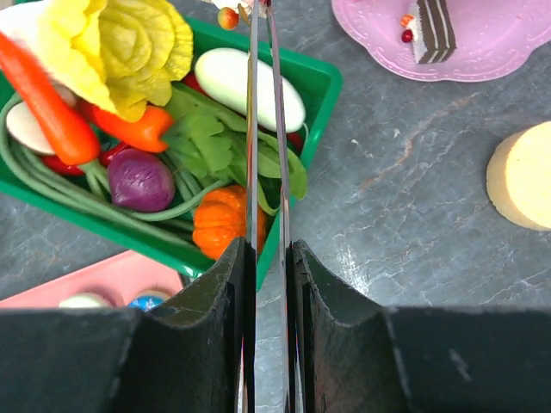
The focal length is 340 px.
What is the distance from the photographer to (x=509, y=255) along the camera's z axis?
1.182 ft

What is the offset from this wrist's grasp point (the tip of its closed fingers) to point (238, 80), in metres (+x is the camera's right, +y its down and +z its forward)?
(-0.034, -0.144, 0.184)

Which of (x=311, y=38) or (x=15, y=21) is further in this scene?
(x=311, y=38)

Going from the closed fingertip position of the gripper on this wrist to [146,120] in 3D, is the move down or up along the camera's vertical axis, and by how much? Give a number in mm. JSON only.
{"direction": "up", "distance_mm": 101}

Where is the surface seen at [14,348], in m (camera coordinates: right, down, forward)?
(-0.025, 0.014, 0.032)

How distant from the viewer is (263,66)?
33.4 centimetres

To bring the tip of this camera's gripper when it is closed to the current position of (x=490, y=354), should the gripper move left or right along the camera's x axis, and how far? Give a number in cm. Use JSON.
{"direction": "right", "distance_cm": 2.3}

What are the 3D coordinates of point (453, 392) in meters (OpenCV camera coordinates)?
(0.016, 0.017, 0.030)

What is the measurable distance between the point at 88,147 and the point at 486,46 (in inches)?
17.26

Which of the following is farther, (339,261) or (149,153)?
(339,261)

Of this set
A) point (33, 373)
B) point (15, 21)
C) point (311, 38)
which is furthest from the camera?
point (311, 38)

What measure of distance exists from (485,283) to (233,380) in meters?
0.36

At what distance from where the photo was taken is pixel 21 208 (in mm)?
421

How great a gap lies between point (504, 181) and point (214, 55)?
0.32m

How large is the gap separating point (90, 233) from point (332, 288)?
39.9cm

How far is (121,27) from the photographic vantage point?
31.4cm

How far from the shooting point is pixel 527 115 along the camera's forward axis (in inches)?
14.50

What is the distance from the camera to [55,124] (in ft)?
1.09

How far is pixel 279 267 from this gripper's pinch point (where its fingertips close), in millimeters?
240

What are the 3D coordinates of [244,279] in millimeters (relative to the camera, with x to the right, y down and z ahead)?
(-10, 26, 121)

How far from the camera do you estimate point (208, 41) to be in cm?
35.7

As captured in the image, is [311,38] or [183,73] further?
[311,38]

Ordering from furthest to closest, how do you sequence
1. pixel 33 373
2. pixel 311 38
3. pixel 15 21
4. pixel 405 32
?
pixel 311 38
pixel 405 32
pixel 15 21
pixel 33 373

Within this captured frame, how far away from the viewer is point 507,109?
0.37 metres

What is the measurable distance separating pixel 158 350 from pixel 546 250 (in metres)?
0.44

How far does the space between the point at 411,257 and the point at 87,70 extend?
36.0 cm

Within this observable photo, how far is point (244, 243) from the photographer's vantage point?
140 mm
